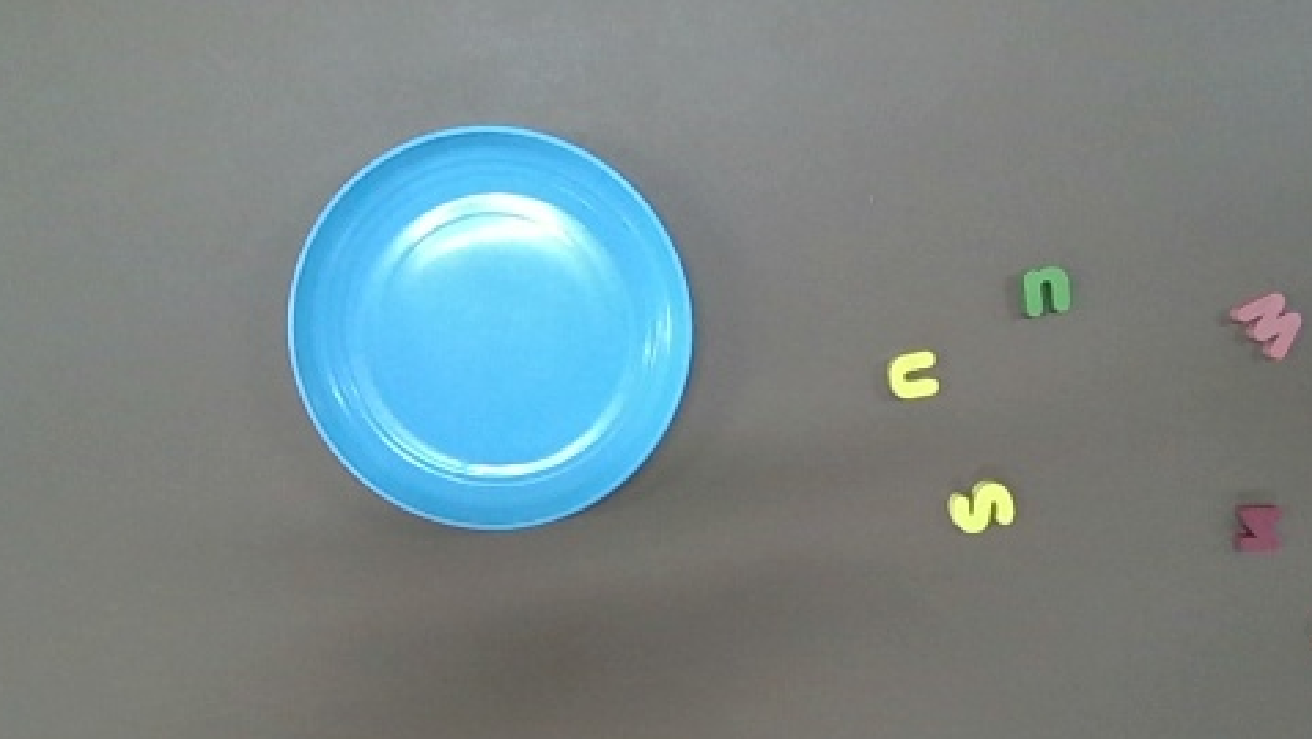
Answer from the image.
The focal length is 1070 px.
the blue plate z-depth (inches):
21.1
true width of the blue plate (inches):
7.8
